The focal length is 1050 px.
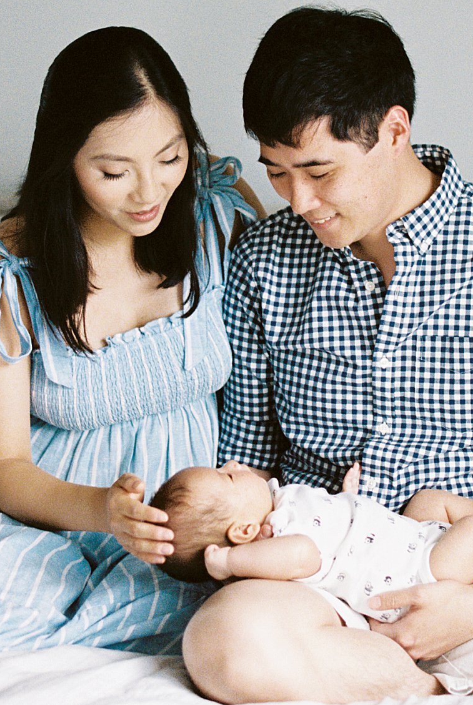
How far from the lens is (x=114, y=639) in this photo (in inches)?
55.1

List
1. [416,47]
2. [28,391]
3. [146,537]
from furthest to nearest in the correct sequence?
1. [416,47]
2. [28,391]
3. [146,537]

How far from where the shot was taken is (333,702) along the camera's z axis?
1.28 meters

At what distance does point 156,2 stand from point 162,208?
2.85ft

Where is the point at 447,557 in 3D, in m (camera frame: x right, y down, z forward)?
(0.27, 0.26, 1.38)

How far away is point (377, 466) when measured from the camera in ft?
5.16

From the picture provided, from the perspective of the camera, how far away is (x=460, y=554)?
4.54 feet

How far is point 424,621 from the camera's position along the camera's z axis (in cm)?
135

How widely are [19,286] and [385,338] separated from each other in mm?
549

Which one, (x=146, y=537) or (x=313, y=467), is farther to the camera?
(x=313, y=467)

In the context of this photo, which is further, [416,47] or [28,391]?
[416,47]

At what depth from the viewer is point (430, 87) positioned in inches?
82.6

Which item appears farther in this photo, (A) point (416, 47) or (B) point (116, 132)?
(A) point (416, 47)

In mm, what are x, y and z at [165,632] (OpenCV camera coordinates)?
(-91, 363, 1432)

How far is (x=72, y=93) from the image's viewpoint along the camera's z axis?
1472 millimetres

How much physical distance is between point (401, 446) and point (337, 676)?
395mm

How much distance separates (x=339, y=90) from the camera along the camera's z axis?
139cm

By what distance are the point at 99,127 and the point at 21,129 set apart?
1033 mm

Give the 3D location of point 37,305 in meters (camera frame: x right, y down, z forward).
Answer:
(-0.30, -0.07, 1.58)

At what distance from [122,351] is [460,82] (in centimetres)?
96

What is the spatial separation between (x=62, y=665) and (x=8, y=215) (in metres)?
0.69

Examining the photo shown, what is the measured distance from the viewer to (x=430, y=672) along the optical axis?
137cm

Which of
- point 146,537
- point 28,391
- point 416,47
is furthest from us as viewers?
point 416,47
